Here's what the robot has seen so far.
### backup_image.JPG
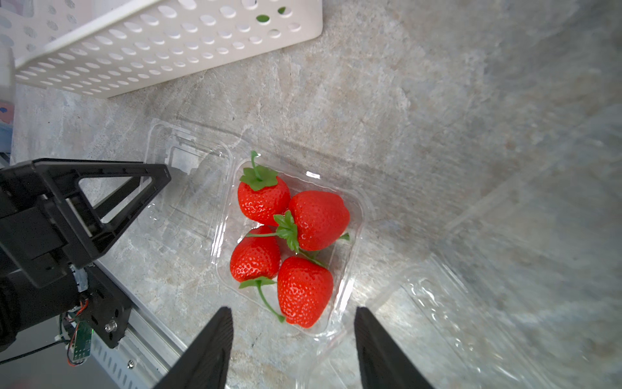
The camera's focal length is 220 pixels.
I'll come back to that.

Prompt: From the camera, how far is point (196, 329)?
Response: 23.0 cm

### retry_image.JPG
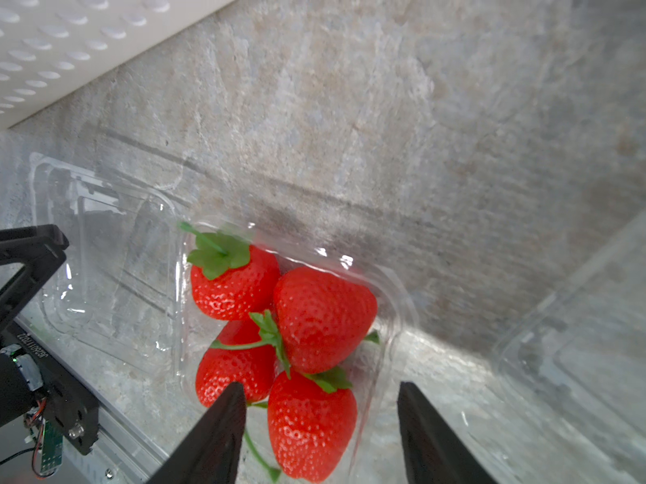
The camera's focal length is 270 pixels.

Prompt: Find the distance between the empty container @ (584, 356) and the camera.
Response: 9.7 cm

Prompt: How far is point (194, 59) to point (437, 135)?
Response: 12.3 cm

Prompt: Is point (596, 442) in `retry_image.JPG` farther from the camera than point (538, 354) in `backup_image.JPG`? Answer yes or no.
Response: no

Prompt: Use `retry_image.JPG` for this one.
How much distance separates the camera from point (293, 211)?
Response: 13.3 cm

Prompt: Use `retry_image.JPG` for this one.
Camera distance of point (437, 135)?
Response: 10.3 cm

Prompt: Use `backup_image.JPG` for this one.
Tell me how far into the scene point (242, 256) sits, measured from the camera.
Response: 16.0 cm

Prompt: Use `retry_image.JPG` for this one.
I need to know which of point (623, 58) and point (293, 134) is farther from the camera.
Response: point (293, 134)

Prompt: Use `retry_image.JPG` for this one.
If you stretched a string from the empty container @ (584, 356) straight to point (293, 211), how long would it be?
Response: 12.7 cm

